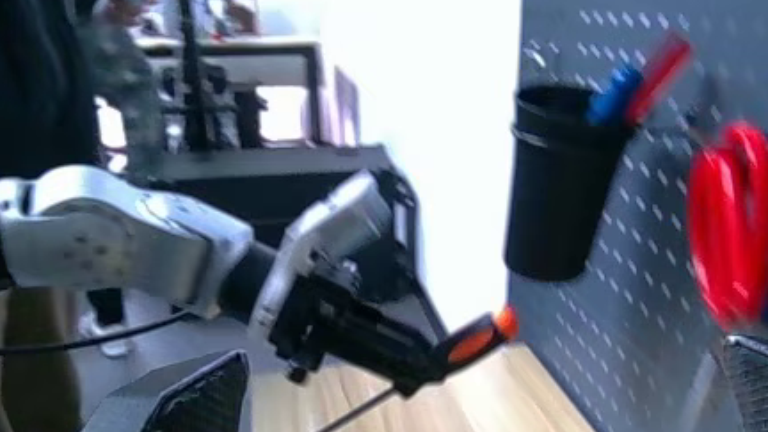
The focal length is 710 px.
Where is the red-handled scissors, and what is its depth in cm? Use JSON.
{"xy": [731, 200], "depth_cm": 29.9}
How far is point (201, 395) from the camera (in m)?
0.09
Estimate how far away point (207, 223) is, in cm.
39.8
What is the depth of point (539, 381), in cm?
67.2
